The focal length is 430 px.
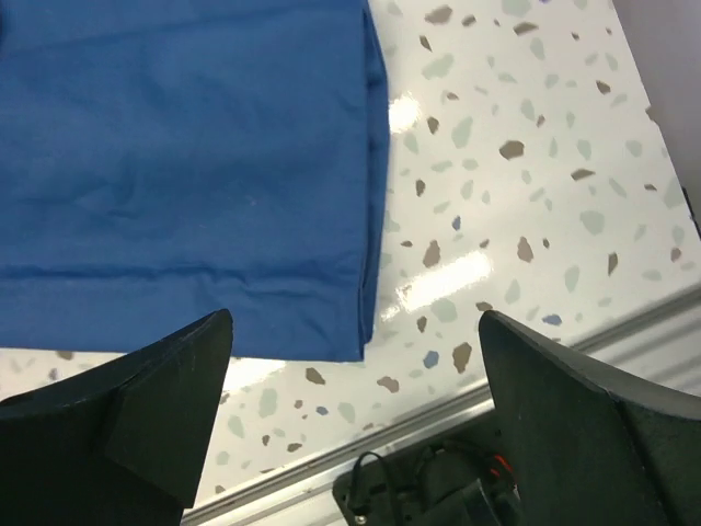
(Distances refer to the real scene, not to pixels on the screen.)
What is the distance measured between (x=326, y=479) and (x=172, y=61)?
0.36 meters

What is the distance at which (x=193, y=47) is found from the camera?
1.045 ft

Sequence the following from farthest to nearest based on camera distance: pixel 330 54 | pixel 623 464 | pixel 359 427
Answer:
pixel 359 427, pixel 330 54, pixel 623 464

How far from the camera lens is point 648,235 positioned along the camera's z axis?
34.5cm

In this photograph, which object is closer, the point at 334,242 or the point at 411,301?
the point at 334,242

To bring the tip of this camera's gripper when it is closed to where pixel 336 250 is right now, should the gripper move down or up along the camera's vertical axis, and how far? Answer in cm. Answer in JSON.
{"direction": "up", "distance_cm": 3.3}

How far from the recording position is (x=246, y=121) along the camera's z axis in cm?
32.8

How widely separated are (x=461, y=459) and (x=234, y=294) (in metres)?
0.23

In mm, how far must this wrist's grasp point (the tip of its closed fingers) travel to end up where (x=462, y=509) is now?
174

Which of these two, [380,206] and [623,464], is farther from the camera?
[380,206]

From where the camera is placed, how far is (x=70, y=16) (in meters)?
0.32

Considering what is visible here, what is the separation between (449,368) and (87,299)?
30.4 centimetres

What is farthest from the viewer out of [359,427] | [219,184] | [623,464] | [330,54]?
[359,427]

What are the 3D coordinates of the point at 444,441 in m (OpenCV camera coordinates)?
(0.072, 0.146, 0.365)

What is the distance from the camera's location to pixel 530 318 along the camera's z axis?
35.6cm

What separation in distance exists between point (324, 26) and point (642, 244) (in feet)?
0.98

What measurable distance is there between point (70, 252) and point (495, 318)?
348 mm

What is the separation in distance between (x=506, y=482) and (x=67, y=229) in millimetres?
419

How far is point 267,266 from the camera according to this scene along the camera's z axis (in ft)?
1.10

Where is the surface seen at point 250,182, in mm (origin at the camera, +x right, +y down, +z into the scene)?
(-84, -67, 330)

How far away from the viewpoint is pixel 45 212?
342 mm

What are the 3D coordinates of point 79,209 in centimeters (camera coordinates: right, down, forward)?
(-22.5, -4.8, 34.2)

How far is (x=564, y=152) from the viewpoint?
336 millimetres

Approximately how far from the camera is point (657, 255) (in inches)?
13.67

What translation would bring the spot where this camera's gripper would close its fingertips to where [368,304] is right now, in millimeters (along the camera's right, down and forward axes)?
(9, 9, 191)

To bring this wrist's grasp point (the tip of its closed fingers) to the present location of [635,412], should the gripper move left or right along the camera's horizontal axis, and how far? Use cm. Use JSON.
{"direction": "right", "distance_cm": 4.5}
